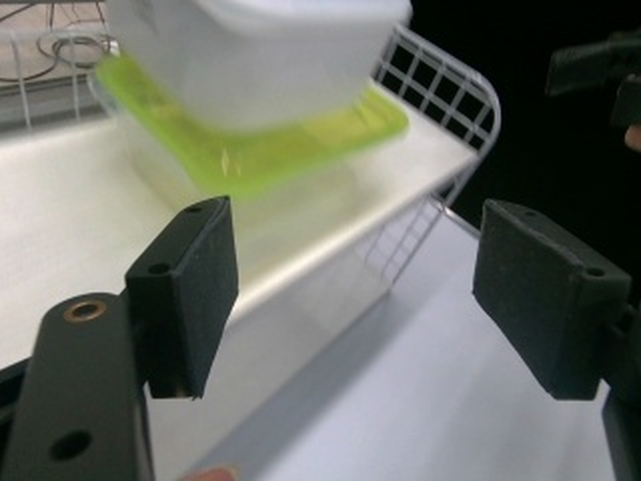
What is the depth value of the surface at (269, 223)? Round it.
9 inches
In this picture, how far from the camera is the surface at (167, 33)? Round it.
7 inches
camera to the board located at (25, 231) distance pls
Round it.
8 inches
